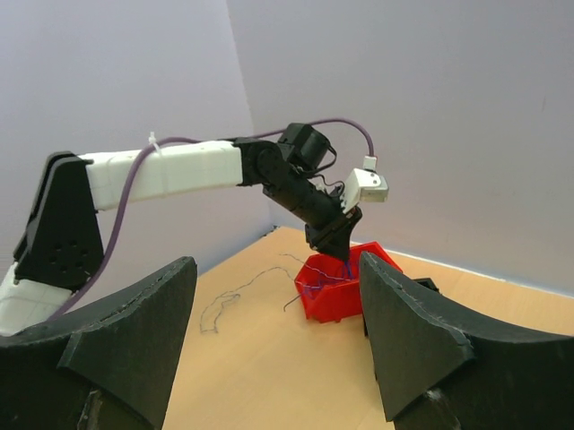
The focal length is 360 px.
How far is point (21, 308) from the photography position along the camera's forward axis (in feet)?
1.12

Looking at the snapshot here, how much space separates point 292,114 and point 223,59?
209 millimetres

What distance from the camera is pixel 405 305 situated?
0.09 meters

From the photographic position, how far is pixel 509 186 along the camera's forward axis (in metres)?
0.59

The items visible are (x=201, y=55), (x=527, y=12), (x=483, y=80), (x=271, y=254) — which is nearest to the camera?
(x=527, y=12)

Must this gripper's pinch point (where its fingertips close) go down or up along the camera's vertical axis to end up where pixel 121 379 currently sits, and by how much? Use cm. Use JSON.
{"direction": "down", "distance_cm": 1.9}

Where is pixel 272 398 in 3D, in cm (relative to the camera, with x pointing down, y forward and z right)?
(25.7, 50.0, -2.4)

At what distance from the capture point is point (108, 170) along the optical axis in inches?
14.41

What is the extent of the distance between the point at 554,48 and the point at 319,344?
55.3 centimetres

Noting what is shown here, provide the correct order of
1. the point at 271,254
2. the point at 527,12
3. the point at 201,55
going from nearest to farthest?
the point at 527,12 → the point at 201,55 → the point at 271,254

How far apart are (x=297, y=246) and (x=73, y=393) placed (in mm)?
854

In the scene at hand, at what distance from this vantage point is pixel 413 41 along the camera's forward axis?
1.961ft

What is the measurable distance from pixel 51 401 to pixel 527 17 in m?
0.65

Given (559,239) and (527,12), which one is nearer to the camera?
(527,12)

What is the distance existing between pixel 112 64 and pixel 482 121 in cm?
67.3

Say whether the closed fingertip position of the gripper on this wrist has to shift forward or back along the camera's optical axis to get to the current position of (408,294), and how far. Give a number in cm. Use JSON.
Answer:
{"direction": "back", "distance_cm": 5.1}

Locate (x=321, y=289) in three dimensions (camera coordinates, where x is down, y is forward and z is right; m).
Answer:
(0.121, 0.595, 0.055)

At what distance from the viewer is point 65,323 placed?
0.08m

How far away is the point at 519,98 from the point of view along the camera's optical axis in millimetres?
535

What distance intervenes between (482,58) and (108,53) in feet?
2.13

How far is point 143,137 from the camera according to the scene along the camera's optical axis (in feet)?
2.41

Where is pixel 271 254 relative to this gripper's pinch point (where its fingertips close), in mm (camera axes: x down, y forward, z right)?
(75, 746, -39)

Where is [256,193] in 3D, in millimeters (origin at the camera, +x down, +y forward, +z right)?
(-66, 992, -89)

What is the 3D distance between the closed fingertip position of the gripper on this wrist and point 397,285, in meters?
0.06

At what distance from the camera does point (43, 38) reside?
22.83 inches

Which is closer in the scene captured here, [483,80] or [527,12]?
[527,12]
